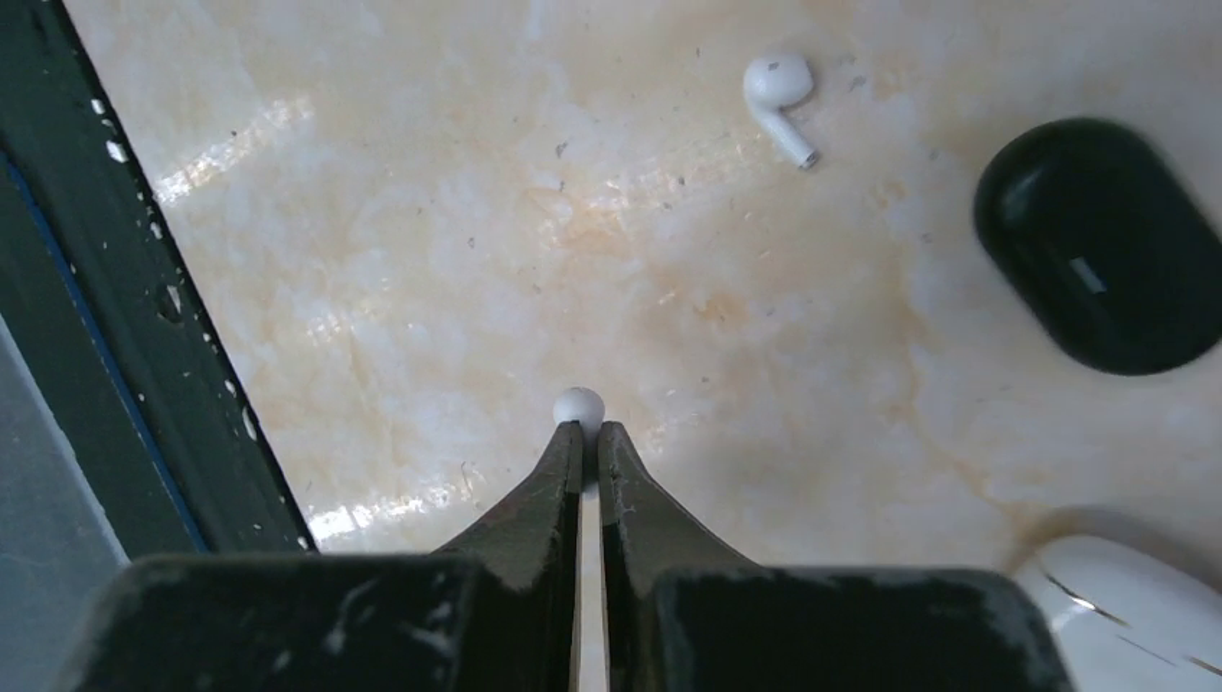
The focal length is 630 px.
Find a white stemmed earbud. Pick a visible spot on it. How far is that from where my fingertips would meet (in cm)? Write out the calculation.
Where the fingertips would meet: at (594, 436), depth ≈ 14.9 cm
White stemmed earbud: at (778, 82), depth ≈ 16.4 cm
Forward = object depth − fingertip depth = 16.4 − 14.9 = 1.5 cm
Right of the fingertips ≈ 4.8 cm
Down from the fingertips ≈ -9.1 cm
Distance = √(forward² + right² + down²) = √(1.5² + 4.8² + (-9.1)²) = 10.4 cm
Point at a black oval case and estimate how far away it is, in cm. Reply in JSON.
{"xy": [1101, 244], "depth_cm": 14.1}
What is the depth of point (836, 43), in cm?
16.8
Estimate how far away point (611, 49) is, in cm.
18.6
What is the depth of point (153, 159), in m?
0.253
